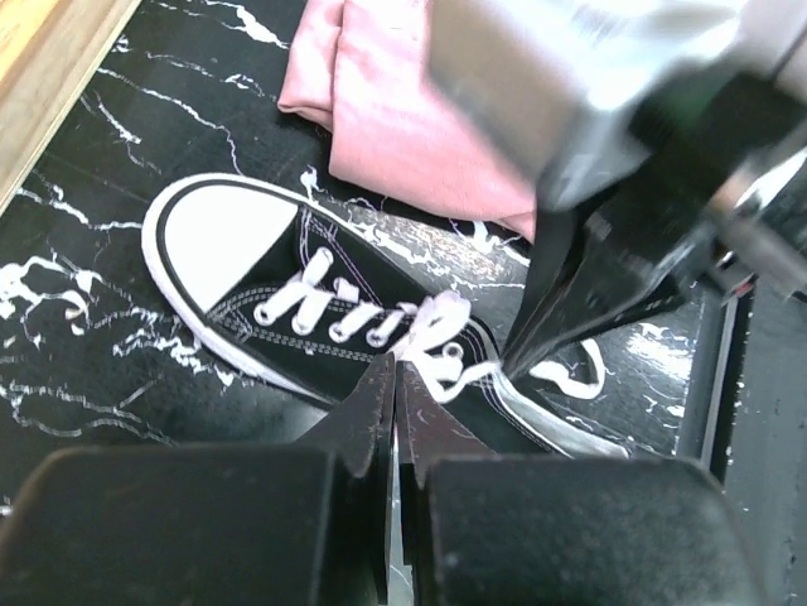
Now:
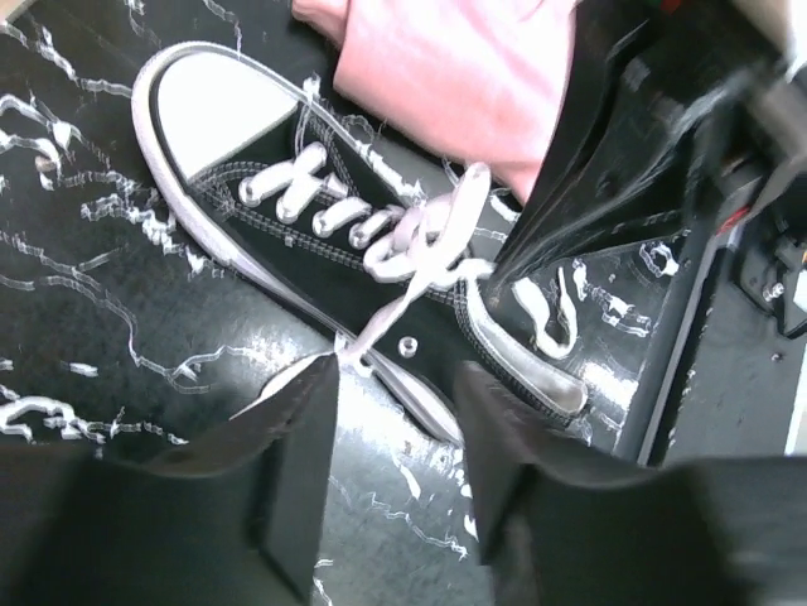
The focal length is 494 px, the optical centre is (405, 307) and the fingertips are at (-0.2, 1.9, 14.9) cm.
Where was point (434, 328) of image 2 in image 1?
[464, 410]
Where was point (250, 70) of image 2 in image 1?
[249, 192]
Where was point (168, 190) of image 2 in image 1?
[189, 320]
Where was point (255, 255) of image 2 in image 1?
[280, 370]
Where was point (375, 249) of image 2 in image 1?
[393, 349]
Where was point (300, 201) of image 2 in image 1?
[314, 317]
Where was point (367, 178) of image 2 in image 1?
[377, 268]
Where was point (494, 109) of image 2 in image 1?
[493, 167]
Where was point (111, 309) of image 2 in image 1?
[154, 439]
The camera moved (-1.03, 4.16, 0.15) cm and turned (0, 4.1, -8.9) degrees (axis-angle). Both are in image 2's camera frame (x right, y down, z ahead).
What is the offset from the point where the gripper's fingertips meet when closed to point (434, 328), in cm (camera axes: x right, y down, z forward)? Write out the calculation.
Match in image 1: (464, 410)
Lens distortion: small
Corrected for the turn = (464, 410) rotated by (0, -4.1, 8.9) degrees = (412, 415)
Parallax in y = 415 - 328 = 87 px
Pixels from centre = 415 - 307 = 108 px
Depth = (focal length · move down - pixels from centre · move ahead) / parallax = (494 · 4.16 - 108 · 0.15) / 87 = (2055.04 - 16.2) / 87 = 2038.84 / 87 = 23.4 cm
Right of the camera = (x - centre x) · depth / focal length = (434 - 405) · 23.4 / 494 = 1.4 cm
Down from the camera = (y - centre y) · depth / focal length = (328 - 307) · 23.4 / 494 = 1.0 cm
From the fingertips = (right, down, depth) - fingertips = (1.4, 1.0, 23.4) - (-0.2, 1.9, 14.9) = (1.6, -0.9, 8.5) cm
Between the fingers? no
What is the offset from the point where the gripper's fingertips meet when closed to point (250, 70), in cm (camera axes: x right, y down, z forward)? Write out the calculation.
Match in image 1: (249, 192)
Lens distortion: small
Corrected for the turn = (249, 192) rotated by (0, -4.1, 8.9) degrees = (230, 163)
Parallax in y = 163 - 70 = 93 px
Pixels from centre = 163 - 307 = -144 px
Depth = (focal length · move down - pixels from centre · move ahead) / parallax = (494 · 4.16 - (-144) · 0.15) / 93 = (2055.04 - (-21.6)) / 93 = 2076.64 / 93 = 22.3 cm
Right of the camera ≈ -7.1 cm
Down from the camera ≈ -10.9 cm
From the fingertips = (right, down, depth) - fingertips = (-7.1, -10.9, 22.3) - (-0.2, 1.9, 14.9) = (-6.9, -12.8, 7.4) cm
Between the fingers? no
